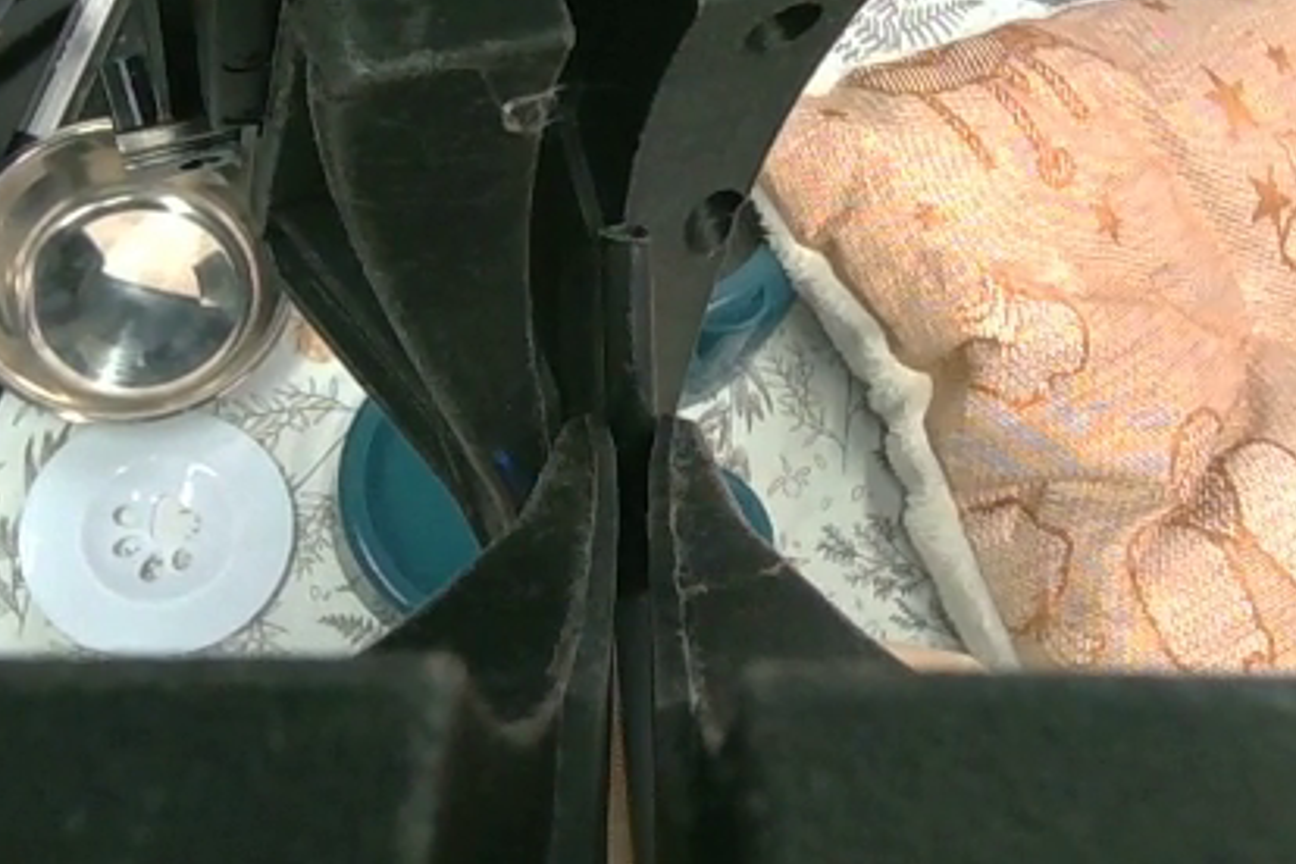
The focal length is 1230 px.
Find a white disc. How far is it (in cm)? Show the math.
Position in the image: (161, 524)
Edges: (20, 535), (292, 535)
Span in pixels = 292 - 20 = 272 px
True span ≈ 9.1 cm
Distance from the camera = focal length * true span / span in pixels = 1230 * 9.1 / 272 = 41.2 cm
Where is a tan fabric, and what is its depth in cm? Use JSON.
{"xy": [1281, 402], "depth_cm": 48.2}
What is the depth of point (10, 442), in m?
0.438
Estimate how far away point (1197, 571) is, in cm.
43.8
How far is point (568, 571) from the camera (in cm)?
9.6
